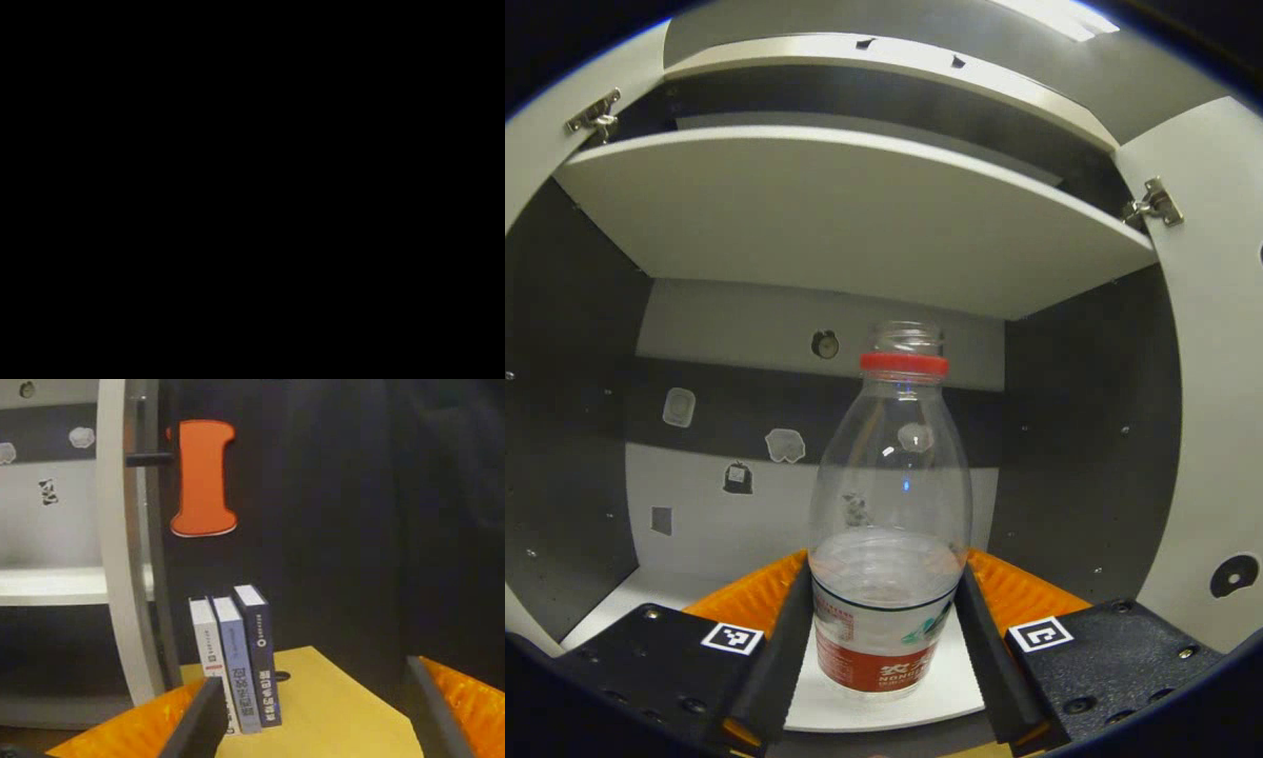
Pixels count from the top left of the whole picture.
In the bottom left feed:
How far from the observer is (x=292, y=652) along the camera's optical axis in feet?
3.53

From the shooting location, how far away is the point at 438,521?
982 millimetres

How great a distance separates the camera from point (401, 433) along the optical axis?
101.5cm

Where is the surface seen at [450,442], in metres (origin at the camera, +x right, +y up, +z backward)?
(0.531, 0.374, -0.903)

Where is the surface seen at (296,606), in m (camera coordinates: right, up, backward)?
(0.119, -0.118, -1.054)

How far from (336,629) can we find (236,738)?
0.54 meters

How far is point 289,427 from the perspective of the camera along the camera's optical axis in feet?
3.08

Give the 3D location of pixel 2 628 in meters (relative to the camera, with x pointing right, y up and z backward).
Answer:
(-0.581, -0.181, -0.770)

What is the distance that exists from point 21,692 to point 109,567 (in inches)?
28.05

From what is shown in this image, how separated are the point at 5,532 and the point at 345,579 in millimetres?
863

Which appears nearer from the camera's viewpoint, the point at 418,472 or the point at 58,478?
the point at 58,478

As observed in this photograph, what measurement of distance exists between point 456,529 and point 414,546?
155 mm

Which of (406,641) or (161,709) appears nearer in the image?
(161,709)

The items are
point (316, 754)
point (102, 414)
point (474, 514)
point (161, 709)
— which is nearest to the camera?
point (161, 709)

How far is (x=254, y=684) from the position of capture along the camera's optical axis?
0.65 meters

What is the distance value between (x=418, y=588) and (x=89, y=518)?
2.960 ft

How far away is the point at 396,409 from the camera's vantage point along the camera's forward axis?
1007 millimetres

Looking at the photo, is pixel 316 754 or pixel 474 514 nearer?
pixel 316 754

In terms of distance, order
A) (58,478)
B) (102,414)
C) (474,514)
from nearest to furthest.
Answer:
1. (102,414)
2. (58,478)
3. (474,514)

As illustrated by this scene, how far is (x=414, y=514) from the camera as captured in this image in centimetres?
104.4

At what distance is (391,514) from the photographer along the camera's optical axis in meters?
1.08

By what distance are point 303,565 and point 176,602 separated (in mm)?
346

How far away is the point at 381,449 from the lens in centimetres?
102.7
